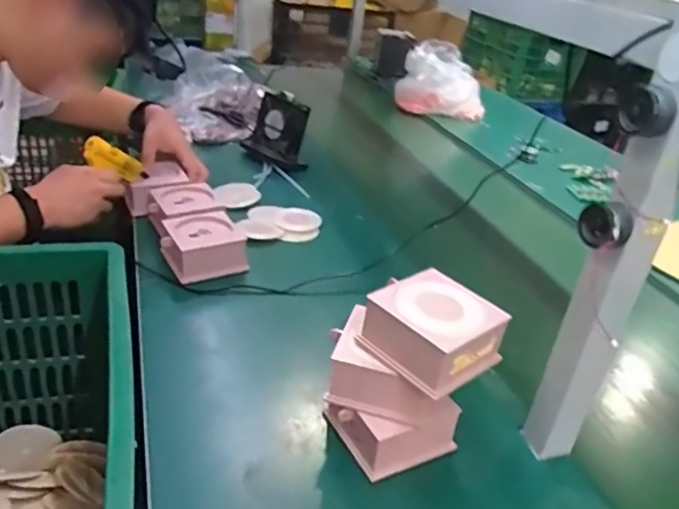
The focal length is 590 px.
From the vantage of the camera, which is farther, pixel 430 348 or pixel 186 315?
pixel 186 315

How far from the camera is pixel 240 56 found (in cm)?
203.4

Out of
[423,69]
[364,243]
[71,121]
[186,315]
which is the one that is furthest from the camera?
[423,69]

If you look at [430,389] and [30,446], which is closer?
[430,389]

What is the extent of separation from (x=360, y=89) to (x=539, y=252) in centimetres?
91.3

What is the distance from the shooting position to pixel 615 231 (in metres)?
0.505

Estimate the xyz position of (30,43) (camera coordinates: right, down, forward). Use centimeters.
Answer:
(-43.2, -29.5, 81.6)

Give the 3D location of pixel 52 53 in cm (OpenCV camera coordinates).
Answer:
(-42.7, -29.9, 86.9)

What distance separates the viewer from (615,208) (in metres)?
0.513

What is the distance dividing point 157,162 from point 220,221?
0.827 feet

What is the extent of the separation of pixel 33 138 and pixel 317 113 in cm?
126.2

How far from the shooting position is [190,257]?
851 millimetres

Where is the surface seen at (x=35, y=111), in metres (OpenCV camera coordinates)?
(-0.574, -0.271, 1.101)

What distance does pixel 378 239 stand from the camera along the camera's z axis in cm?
108.5

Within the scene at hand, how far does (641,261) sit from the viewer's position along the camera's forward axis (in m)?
0.532

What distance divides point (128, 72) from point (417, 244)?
98.8 cm

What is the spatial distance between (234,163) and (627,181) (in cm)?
99.0

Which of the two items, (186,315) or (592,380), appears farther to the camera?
(186,315)

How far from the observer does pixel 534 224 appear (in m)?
1.404

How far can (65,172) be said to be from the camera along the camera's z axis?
0.886m

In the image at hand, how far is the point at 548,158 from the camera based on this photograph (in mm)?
1516

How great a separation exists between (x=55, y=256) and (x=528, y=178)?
1.104m

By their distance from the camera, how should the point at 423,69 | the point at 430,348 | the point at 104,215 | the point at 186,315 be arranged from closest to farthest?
the point at 430,348
the point at 186,315
the point at 104,215
the point at 423,69
